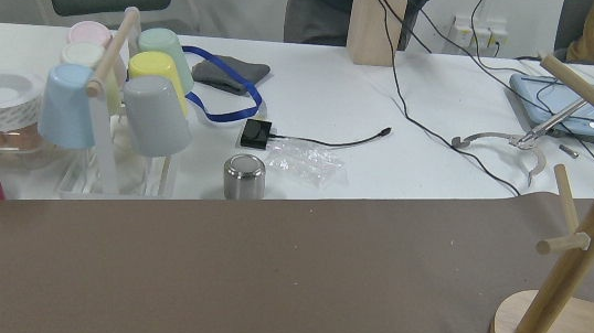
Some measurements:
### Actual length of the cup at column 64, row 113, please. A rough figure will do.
0.10m.

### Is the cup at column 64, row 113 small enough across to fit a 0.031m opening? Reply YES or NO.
NO.

